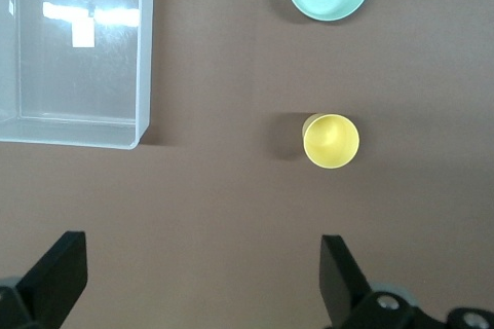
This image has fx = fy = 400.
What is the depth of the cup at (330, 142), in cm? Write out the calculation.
Real span ≈ 8.5 cm
Endpoints: (330, 114), (330, 169)
Apparent span = 169 - 114 = 55 px
Distance = focal length × real span / apparent span = 400 × 8.5 / 55 = 61.8 cm
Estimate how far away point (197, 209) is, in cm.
65.5
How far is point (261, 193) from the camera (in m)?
0.649
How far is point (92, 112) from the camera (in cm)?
64.2
